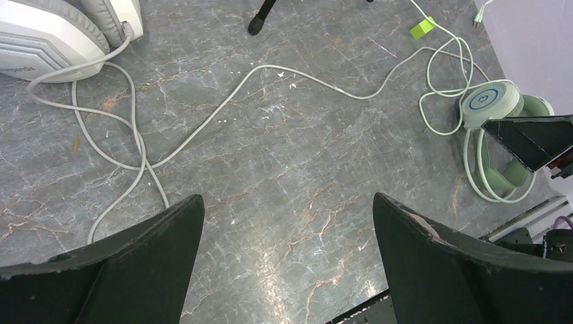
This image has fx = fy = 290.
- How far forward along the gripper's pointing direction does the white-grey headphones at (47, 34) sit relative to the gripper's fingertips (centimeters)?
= 16
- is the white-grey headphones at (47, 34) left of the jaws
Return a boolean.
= True
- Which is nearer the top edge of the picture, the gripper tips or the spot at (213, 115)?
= The spot at (213, 115)
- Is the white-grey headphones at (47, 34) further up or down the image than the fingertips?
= Up
